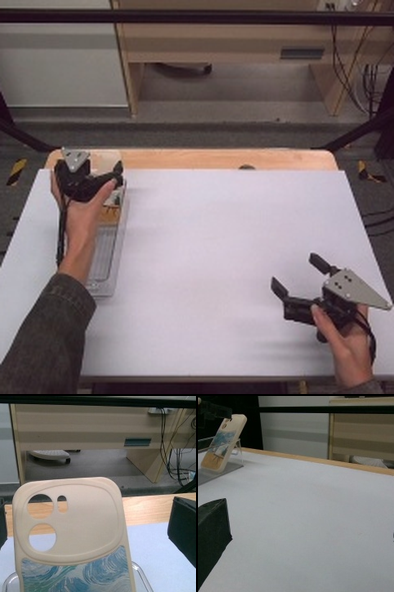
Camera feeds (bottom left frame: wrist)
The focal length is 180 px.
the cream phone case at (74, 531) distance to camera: 0.13 m.
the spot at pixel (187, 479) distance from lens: 1.85 m.
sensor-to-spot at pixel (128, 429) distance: 1.34 m.
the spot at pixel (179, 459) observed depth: 1.71 m.
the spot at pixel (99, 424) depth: 1.25 m.
